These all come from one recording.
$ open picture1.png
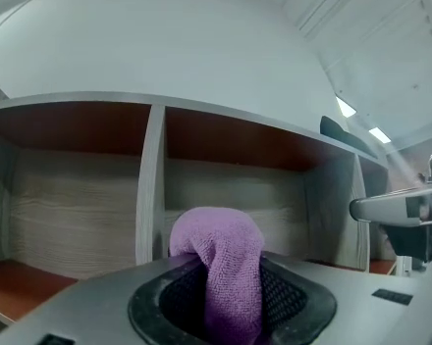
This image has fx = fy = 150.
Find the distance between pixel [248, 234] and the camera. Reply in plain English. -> Somewhere near 9.6 centimetres.
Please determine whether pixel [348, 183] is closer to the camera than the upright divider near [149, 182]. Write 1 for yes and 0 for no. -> 0
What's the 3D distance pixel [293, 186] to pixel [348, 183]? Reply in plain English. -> Approximately 11.5 centimetres.
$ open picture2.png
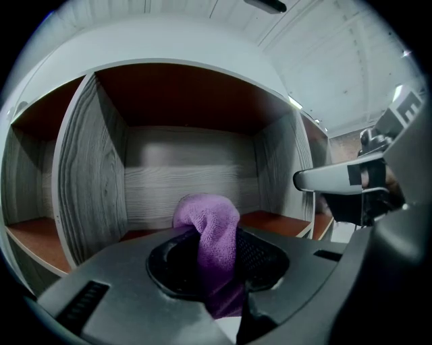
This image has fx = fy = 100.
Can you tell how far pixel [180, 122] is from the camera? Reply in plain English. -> Around 18.7 centimetres.
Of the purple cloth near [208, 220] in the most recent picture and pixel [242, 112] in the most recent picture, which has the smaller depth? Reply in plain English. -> The purple cloth near [208, 220] in the most recent picture is nearer the lens.
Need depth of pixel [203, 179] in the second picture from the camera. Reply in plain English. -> It's roughly 20.5 centimetres from the lens.
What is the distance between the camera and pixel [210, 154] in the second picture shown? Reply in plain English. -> Looks like 21.7 centimetres.
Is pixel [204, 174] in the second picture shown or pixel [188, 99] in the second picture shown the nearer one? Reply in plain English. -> I'd say pixel [188, 99] in the second picture shown.
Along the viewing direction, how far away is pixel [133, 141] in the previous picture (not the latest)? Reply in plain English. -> That's 17.9 centimetres.
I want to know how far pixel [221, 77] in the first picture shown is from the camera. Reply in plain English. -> Close to 32.6 centimetres.
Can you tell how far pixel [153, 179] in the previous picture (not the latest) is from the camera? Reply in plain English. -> Roughly 10.1 centimetres from the viewpoint.
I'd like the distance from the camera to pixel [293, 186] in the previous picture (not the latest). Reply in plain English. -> 30.3 centimetres or so.
